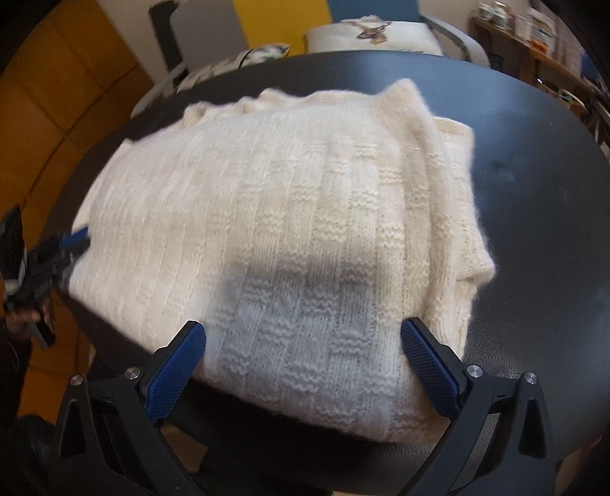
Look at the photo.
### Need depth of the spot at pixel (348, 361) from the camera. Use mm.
approx. 99 millimetres

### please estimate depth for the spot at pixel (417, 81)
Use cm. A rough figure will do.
approx. 22 centimetres

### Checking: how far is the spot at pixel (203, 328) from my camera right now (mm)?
approx. 113 millimetres

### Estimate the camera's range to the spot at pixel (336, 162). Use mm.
approx. 128 millimetres

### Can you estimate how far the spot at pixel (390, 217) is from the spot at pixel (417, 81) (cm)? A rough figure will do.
approx. 25 centimetres

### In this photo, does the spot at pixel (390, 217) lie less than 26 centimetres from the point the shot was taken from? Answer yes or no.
yes

